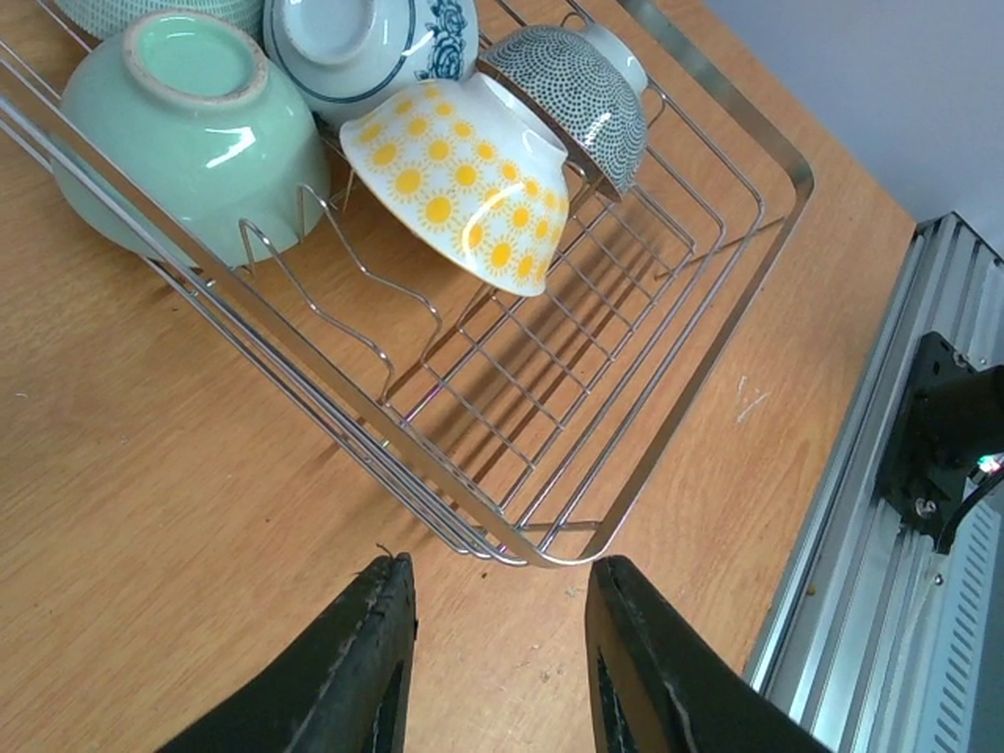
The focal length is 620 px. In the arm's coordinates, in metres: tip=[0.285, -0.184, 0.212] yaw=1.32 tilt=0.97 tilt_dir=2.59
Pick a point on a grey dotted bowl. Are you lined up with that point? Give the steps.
Grey dotted bowl: at (589, 104)
Spot straight below the gripper: (310, 638)
Offset right in the image ≈ 0.083 m
Offset up in the image ≈ 0.243 m
Image right, in the arm's axes = (cos(yaw), sin(yaw)) = (cos(1.32), sin(1.32)) = (0.248, 0.969)
Image up, in the arm's axes = (-sin(yaw), cos(yaw)) = (-0.969, 0.248)
Move = offset right · image right + offset up · image up = 0.083 · (0.248, 0.969) + 0.243 · (-0.969, 0.248) = (-0.215, 0.141) m
Target = tip + move = (0.285, -0.184) + (-0.215, 0.141) = (0.070, -0.043) m
Length of the move = √((-0.215)² + 0.141²) = 0.257 m
Lined up (within 0.02 m)? 0.257 ≥ 0.02, so no
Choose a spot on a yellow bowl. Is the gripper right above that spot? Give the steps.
Yellow bowl: at (465, 182)
Spot straight below the gripper: (310, 638)
Offset right in the image ≈ 0.019 m
Offset up in the image ≈ 0.160 m
Image right, in the arm's axes = (cos(yaw), sin(yaw)) = (cos(1.32), sin(1.32)) = (0.248, 0.969)
Image up, in the arm's axes = (-sin(yaw), cos(yaw)) = (-0.969, 0.248)
Move = offset right · image right + offset up · image up = 0.019 · (0.248, 0.969) + 0.160 · (-0.969, 0.248) = (-0.150, 0.058) m
Target = tip + move = (0.285, -0.184) + (-0.150, 0.058) = (0.135, -0.126) m
Length of the move = √((-0.150)² + 0.058²) = 0.161 m
Lined up (within 0.02 m)? 0.161 ≥ 0.02, so no
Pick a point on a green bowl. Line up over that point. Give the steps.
Green bowl: at (171, 135)
Spot straight below the gripper: (310, 638)
Offset right in the image ≈ -0.090 m
Offset up in the image ≈ 0.169 m
Image right, in the arm's axes = (cos(yaw), sin(yaw)) = (cos(1.32), sin(1.32)) = (0.248, 0.969)
Image up, in the arm's axes = (-sin(yaw), cos(yaw)) = (-0.969, 0.248)
Move = offset right · image right + offset up · image up = -0.090 · (0.248, 0.969) + 0.169 · (-0.969, 0.248) = (-0.186, -0.045) m
Target = tip + move = (0.285, -0.184) + (-0.186, -0.045) = (0.099, -0.229) m
Length of the move = √((-0.186)² + (-0.045)²) = 0.191 m
Lined up before moving (within 0.02 m)? 0.191 ≥ 0.02, so no
